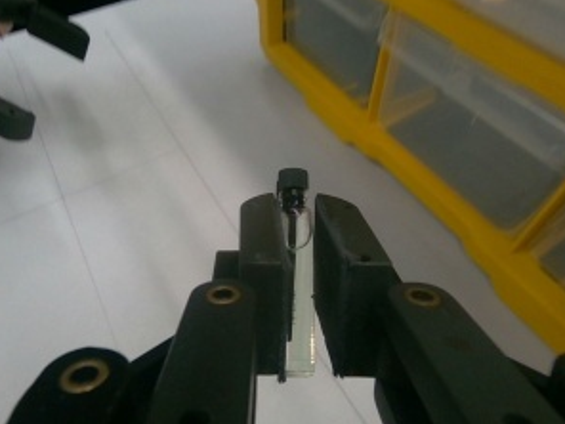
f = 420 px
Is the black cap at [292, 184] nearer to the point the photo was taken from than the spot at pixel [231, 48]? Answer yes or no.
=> Yes.
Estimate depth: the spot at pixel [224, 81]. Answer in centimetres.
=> The camera is 35.6 centimetres from the spot at pixel [224, 81].
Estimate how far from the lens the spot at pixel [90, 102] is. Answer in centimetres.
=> About 34.1 centimetres from the camera.
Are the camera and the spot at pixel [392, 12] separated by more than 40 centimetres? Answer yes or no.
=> No.
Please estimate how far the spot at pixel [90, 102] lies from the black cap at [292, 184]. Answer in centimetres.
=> Close to 29.3 centimetres.
